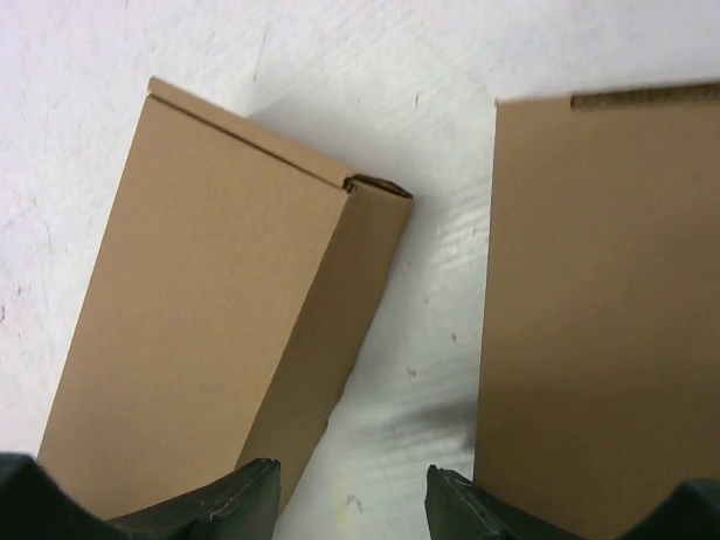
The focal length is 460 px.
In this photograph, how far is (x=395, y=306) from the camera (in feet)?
0.54

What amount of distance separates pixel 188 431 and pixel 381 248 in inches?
3.44

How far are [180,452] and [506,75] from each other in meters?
0.16

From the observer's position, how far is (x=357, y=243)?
125 mm

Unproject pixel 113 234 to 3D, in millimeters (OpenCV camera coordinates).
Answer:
(-78, -11, 144)

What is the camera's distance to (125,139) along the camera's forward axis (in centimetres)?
20.4

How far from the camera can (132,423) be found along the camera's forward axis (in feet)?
0.52

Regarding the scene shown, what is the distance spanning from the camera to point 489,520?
0.08 metres

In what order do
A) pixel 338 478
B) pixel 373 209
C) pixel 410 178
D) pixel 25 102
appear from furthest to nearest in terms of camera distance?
pixel 25 102, pixel 338 478, pixel 410 178, pixel 373 209

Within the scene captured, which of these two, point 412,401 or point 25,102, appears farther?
point 25,102

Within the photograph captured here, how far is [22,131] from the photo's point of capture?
23.4 centimetres

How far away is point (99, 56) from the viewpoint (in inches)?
7.97

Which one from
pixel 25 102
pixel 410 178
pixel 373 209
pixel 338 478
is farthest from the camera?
pixel 25 102

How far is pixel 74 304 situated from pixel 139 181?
14.2cm

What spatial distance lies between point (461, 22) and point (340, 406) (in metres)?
0.14

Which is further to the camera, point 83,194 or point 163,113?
point 83,194

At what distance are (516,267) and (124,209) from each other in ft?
0.38

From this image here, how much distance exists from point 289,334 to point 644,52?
0.12 metres

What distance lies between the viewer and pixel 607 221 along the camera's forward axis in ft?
0.35

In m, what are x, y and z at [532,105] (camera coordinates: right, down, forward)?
(0.042, -0.040, 0.111)

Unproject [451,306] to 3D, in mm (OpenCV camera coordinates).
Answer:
(31, 12, 155)

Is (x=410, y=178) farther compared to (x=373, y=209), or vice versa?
(x=410, y=178)

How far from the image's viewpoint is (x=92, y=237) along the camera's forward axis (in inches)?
8.84
